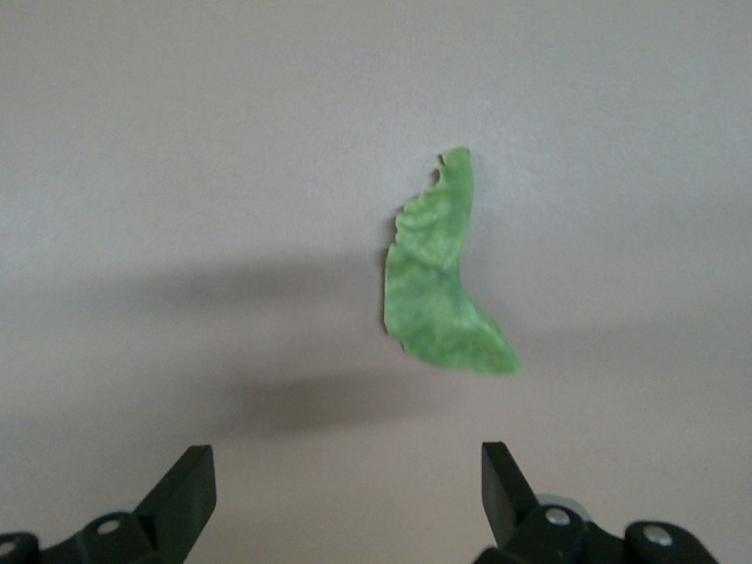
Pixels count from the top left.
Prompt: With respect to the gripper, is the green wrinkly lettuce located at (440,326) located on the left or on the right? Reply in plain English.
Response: Looks like right.

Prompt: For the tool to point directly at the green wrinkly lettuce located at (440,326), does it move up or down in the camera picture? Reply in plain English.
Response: Nudge it up.

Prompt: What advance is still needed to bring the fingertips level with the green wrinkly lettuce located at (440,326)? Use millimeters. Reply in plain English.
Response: Close to 124 mm.

